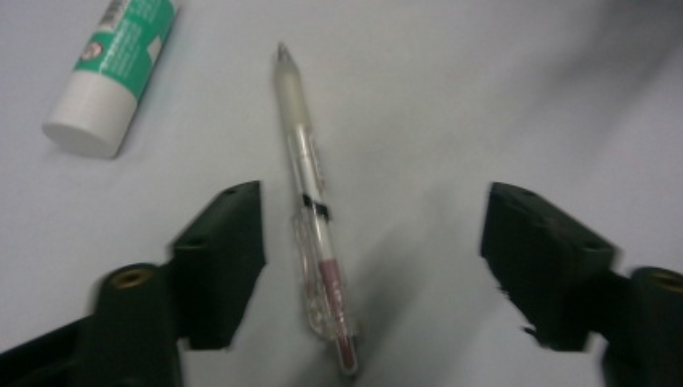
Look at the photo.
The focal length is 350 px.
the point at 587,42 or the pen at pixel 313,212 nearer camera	pen at pixel 313,212
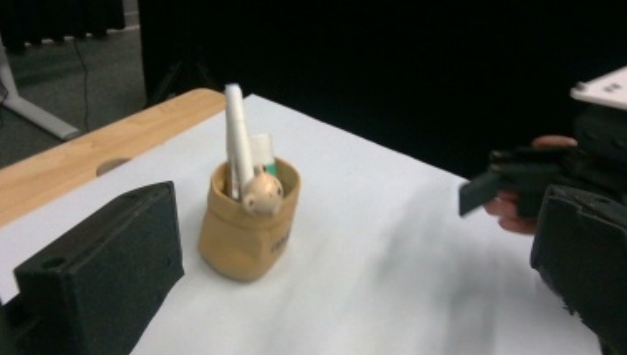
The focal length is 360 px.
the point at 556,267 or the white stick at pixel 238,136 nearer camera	point at 556,267
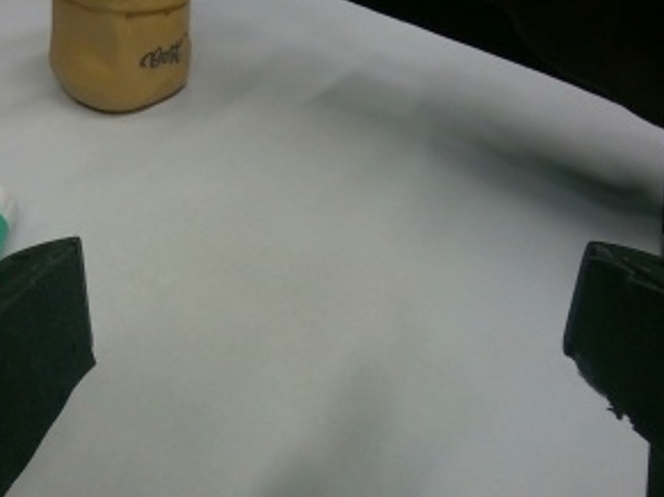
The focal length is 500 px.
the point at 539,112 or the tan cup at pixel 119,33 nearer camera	tan cup at pixel 119,33
